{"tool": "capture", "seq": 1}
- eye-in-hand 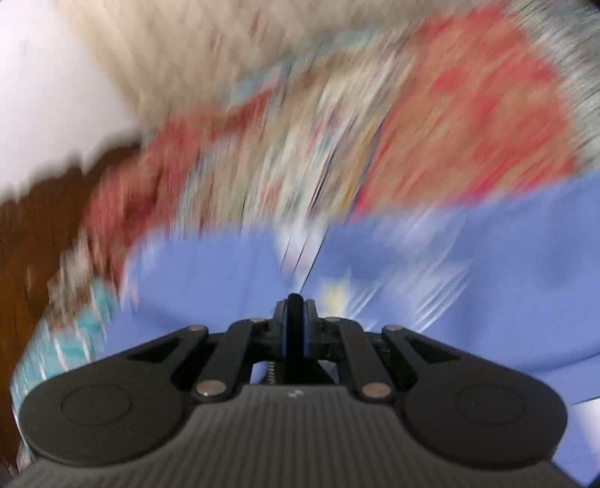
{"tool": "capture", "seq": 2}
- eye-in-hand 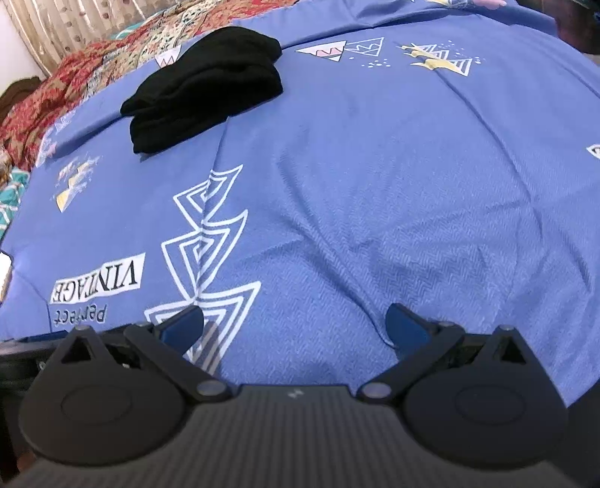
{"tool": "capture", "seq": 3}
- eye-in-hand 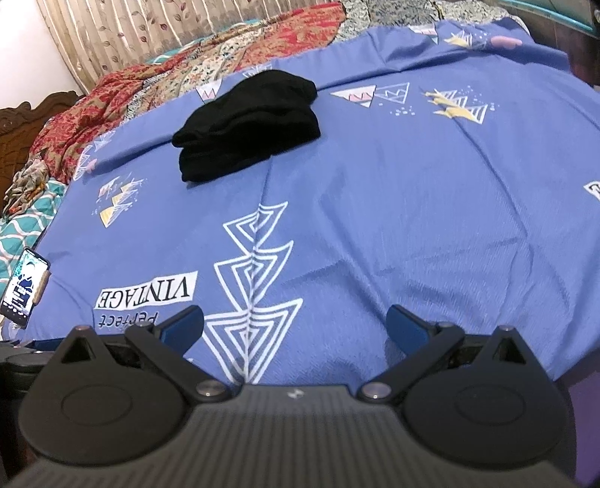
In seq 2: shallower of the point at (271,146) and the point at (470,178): The point at (470,178)
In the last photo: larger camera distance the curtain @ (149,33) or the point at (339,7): The curtain @ (149,33)
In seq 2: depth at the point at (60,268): 26.2 cm
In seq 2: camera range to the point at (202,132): 32.0 cm
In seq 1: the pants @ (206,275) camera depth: 49.2 cm
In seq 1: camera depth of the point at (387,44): 54.6 cm
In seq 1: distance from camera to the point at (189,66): 103.2 cm
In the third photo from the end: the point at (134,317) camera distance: 60.7 cm
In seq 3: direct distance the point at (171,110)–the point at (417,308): 72.9 cm
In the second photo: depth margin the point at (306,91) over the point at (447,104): 8.2 cm
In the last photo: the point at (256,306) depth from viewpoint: 22.0 cm
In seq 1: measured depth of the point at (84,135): 97.3 cm
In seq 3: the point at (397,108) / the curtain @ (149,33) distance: 143.3 cm
